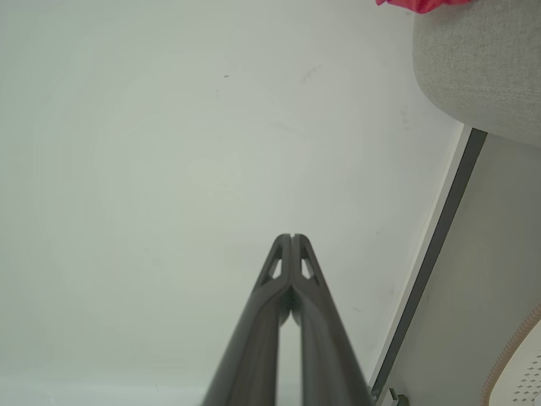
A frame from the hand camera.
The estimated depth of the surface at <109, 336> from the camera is 33.9 in.
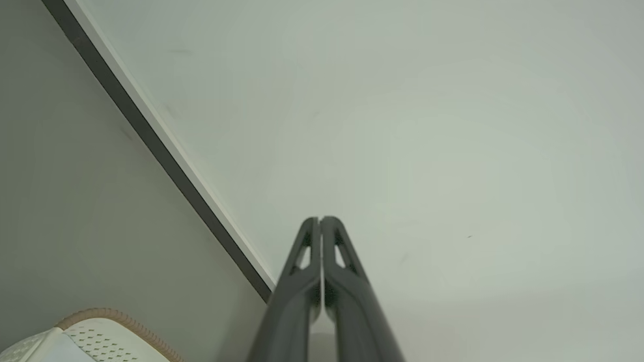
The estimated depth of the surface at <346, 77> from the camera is 23.5 in.
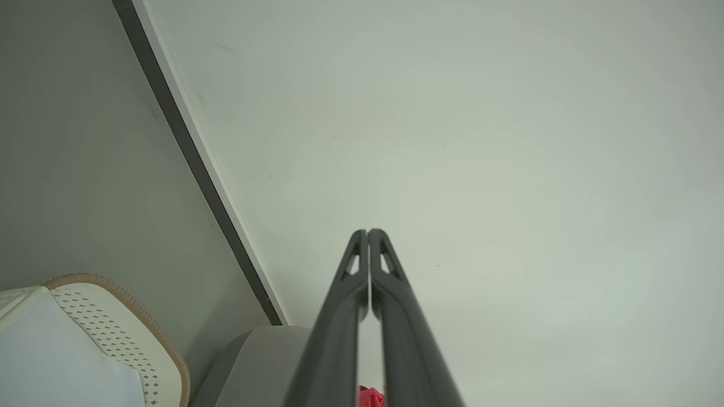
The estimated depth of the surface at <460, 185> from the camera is 26.1 in.
